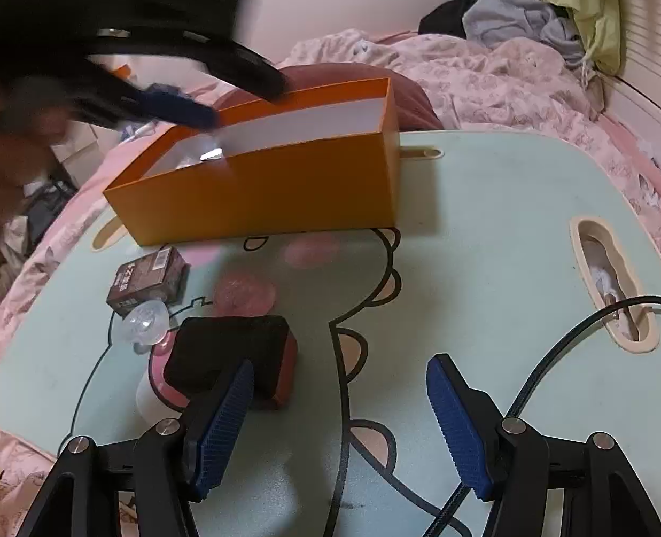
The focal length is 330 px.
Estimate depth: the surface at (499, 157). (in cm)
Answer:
about 24.5 cm
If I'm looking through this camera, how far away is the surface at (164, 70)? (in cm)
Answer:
about 125.9 cm
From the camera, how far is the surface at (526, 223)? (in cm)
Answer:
about 18.6 cm
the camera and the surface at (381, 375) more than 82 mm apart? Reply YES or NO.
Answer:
YES
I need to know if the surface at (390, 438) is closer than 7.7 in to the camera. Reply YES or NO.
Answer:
YES
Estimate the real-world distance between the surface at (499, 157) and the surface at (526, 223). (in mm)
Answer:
about 90 mm
